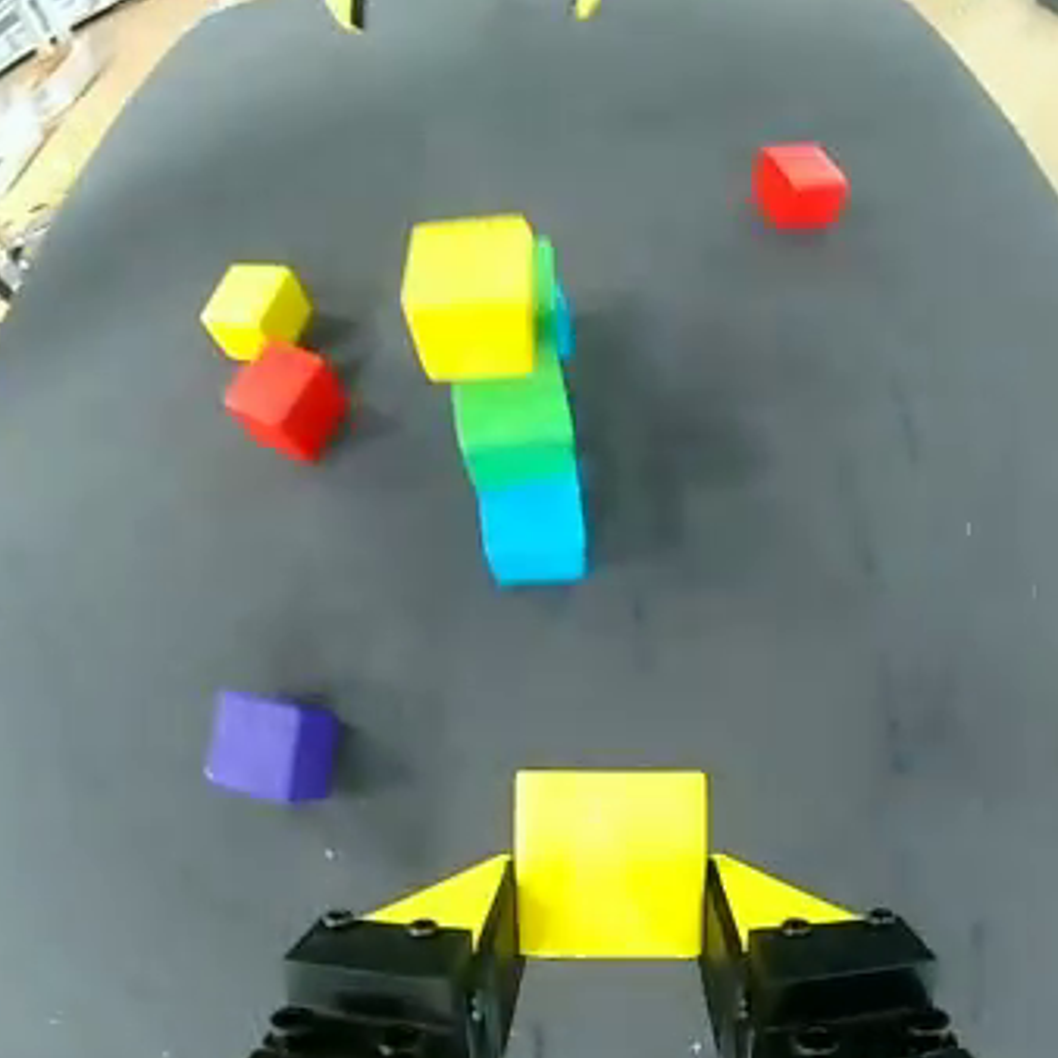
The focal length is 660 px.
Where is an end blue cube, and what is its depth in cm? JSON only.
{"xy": [533, 521], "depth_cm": 19.2}
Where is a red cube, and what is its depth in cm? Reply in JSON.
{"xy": [796, 179], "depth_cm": 23.9}
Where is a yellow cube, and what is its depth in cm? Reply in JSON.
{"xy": [471, 270], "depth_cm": 14.3}
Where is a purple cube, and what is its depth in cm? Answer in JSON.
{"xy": [270, 743], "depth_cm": 17.2}
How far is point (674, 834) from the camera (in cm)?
9.5
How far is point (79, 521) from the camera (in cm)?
21.1
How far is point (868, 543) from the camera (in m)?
0.232
